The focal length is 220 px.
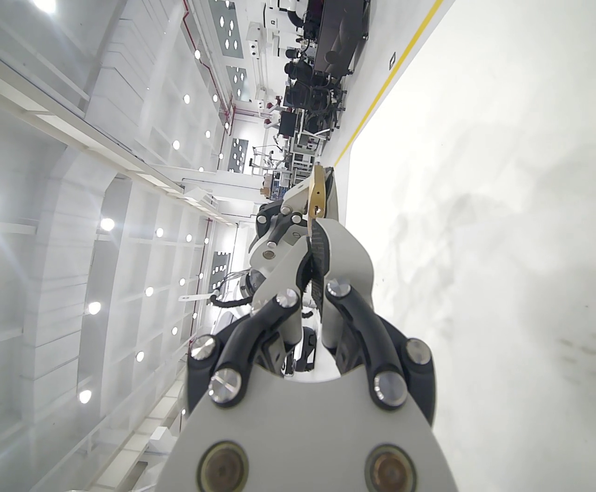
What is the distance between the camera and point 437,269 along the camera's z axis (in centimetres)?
24.1

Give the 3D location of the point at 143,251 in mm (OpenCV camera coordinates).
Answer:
(-3008, 339, 4089)

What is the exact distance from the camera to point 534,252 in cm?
14.3

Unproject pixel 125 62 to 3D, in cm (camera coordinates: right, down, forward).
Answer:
(-275.8, -267.4, 316.9)

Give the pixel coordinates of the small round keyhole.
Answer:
(317,211)

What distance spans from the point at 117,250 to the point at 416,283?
450.2cm

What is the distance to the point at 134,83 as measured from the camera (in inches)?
134.77

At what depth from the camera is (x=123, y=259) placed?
3619 millimetres

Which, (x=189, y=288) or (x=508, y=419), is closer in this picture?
(x=508, y=419)

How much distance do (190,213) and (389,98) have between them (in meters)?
6.385

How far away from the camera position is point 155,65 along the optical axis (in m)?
3.786

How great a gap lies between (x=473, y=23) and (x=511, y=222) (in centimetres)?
21.7

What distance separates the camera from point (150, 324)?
176.69 inches

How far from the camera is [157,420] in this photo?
4.203m

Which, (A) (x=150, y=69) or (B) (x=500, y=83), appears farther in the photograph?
(A) (x=150, y=69)

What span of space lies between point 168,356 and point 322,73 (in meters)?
7.029

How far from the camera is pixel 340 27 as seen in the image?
9.648 feet

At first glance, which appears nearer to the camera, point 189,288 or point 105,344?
point 105,344
